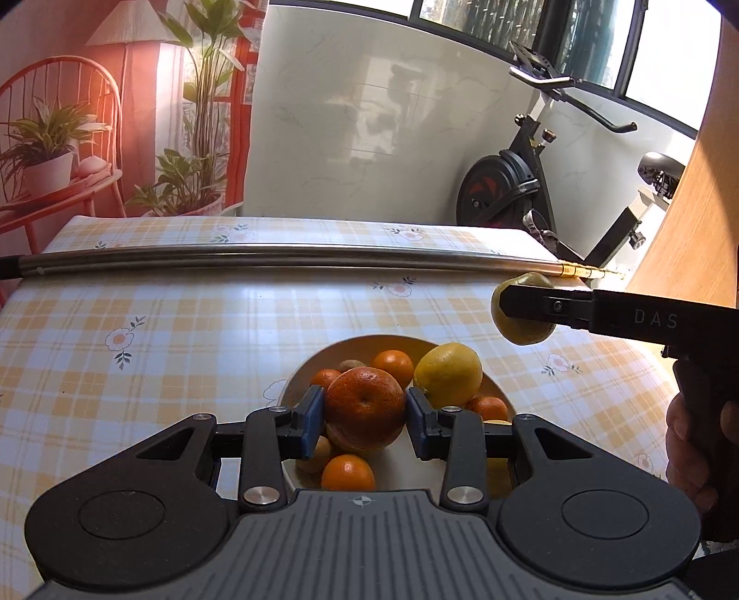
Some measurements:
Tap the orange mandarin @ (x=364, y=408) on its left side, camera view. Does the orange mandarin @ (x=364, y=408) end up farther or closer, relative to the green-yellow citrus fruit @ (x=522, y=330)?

closer

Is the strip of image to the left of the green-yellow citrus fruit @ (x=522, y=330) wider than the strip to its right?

yes

